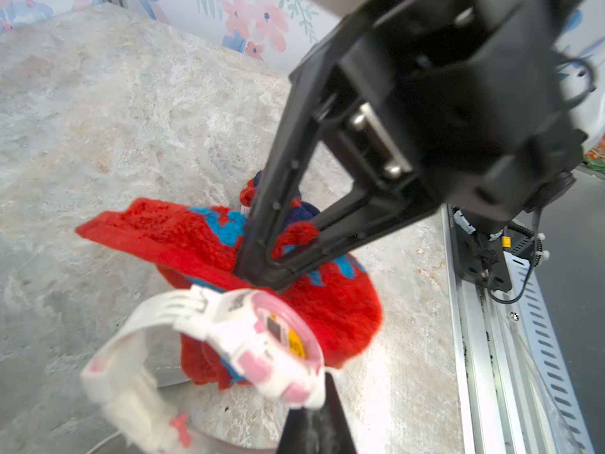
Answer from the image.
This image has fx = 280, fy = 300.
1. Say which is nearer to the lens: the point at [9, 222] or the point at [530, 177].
point at [530, 177]
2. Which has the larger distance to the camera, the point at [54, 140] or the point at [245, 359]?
point at [54, 140]
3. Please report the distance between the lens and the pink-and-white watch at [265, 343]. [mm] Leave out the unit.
69
